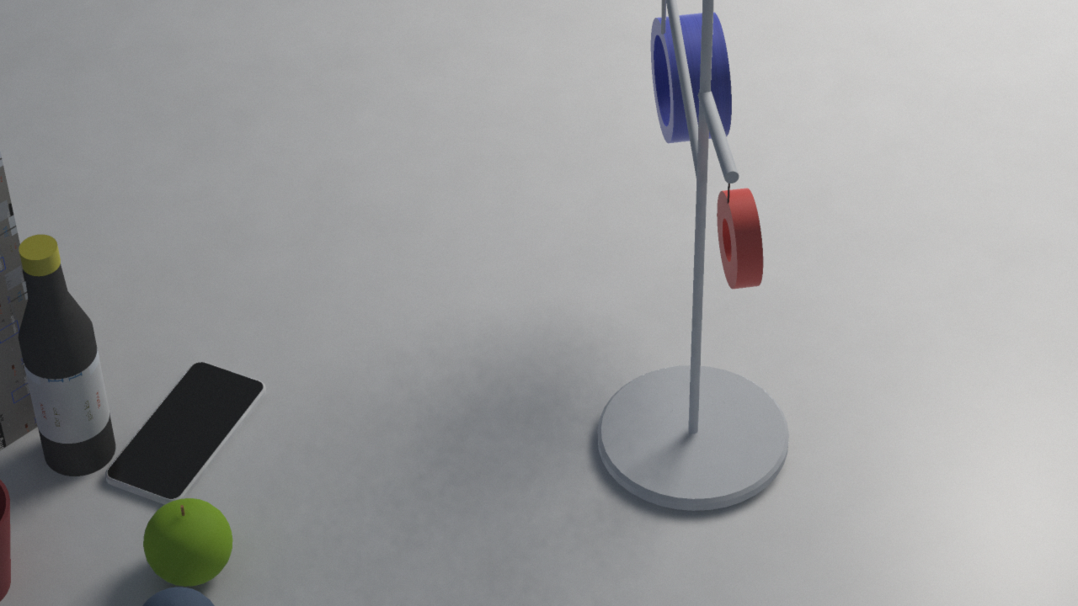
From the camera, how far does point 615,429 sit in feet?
7.014

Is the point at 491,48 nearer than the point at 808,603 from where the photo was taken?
No

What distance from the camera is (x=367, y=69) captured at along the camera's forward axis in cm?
251.7

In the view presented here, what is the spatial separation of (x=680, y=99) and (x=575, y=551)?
1.227 ft

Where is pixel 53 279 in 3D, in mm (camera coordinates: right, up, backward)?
(-380, 19, -2000)

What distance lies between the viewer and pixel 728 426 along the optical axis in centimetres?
213.9

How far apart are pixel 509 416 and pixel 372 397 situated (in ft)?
0.392

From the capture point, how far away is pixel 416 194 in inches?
93.74

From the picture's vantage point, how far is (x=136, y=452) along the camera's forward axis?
2.137 m

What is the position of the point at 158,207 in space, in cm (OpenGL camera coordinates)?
(-35.3, 8.9, -237.3)

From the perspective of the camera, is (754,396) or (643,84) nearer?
(754,396)

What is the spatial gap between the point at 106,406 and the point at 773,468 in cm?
55.2

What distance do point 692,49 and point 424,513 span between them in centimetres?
43.6

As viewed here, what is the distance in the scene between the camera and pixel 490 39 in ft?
8.363

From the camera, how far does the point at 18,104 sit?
8.159ft

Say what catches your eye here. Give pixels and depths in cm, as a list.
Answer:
- bottle [62,367]: 204.2 cm
- phone [185,433]: 215.1 cm

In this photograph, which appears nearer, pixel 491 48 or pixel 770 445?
pixel 770 445

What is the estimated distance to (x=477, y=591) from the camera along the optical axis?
2032 mm
